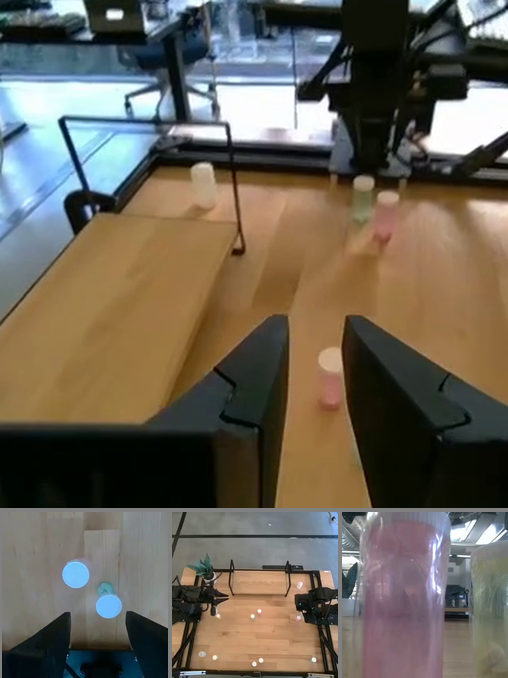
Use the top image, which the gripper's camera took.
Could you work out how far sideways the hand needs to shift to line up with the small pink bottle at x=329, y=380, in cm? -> Right by 3.5 cm.
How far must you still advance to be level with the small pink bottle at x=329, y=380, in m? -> ~0.238 m.
